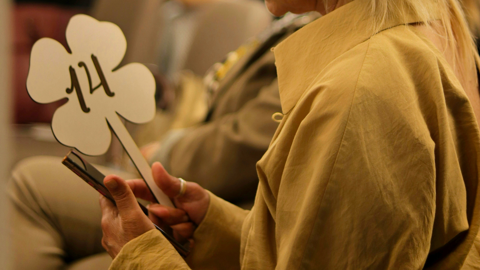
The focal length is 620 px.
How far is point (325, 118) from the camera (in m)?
0.527
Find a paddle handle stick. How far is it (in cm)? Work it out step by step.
Position in the image: (137, 158)
Edges: (110, 115), (170, 206)
Size in the image = √((170 - 110)² + (206 - 115)²) = 109 px
Real size ≈ 11.5 cm
Depth = focal length · real size / size in the image = 620 · 11.5 / 109 = 65.4 cm
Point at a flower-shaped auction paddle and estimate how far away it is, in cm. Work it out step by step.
Position in the image: (94, 91)
Edges: (67, 26), (171, 206)
Size in the image = √((171 - 67)² + (206 - 26)²) = 208 px
Real size ≈ 21.0 cm
Depth = focal length · real size / size in the image = 620 · 21.0 / 208 = 62.6 cm
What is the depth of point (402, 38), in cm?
55.8
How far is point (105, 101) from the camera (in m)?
0.638
